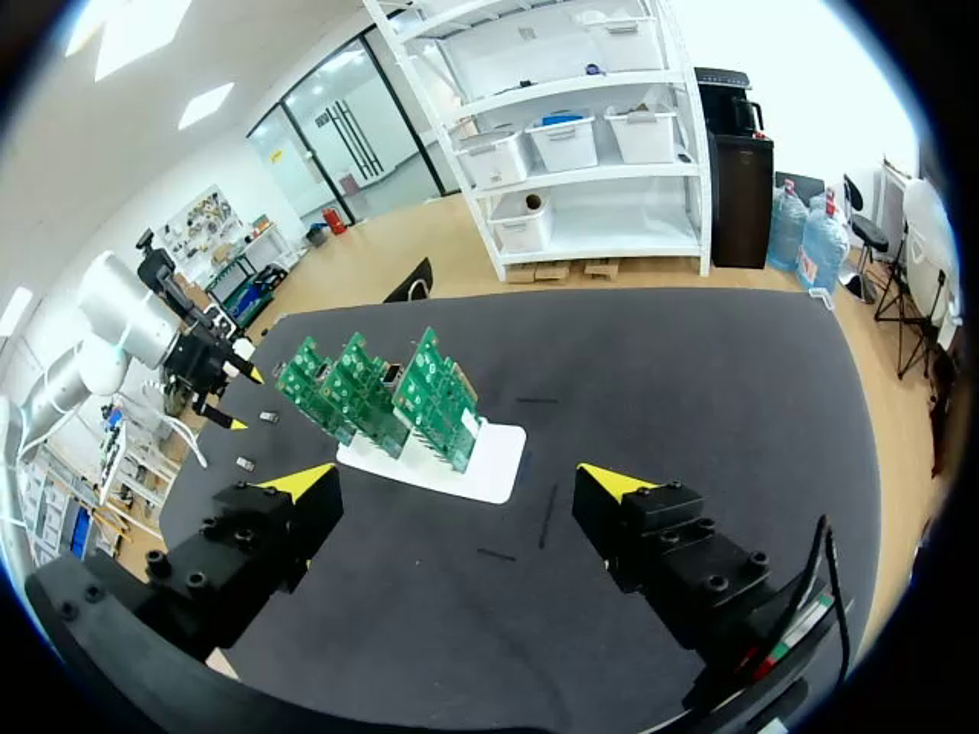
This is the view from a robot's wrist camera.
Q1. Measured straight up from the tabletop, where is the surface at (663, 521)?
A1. Its height is 0.186 m.

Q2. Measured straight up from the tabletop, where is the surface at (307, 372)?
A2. Its height is 0.127 m.

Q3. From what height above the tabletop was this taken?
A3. It's 0.273 m up.

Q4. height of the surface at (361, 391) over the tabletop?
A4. Its height is 0.113 m.

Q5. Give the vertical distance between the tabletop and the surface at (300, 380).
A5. Its height is 0.130 m.

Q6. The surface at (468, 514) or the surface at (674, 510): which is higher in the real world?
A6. It's the surface at (674, 510).

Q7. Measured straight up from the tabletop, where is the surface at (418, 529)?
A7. It's 0.000 m up.

